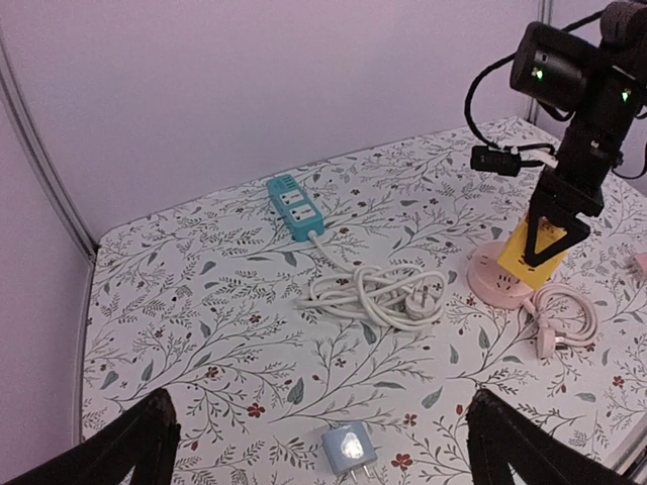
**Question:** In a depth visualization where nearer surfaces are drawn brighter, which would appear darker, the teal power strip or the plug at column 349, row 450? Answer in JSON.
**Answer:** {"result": "the teal power strip"}

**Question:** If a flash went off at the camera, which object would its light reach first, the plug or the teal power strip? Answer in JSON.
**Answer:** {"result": "the plug"}

